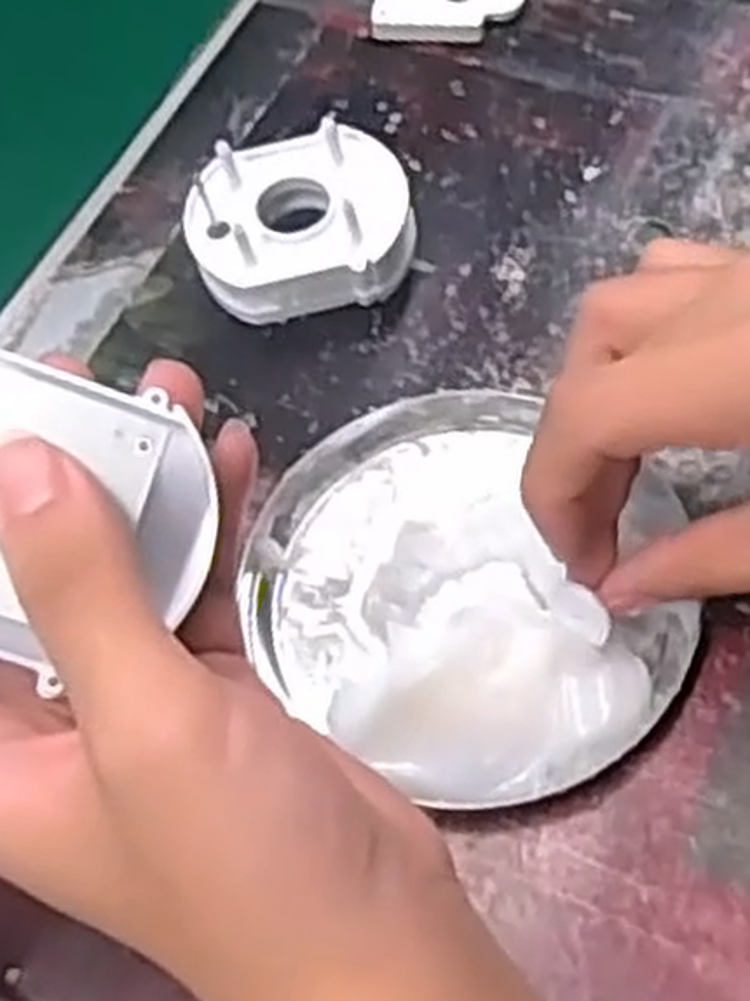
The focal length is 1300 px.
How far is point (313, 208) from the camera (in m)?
0.404
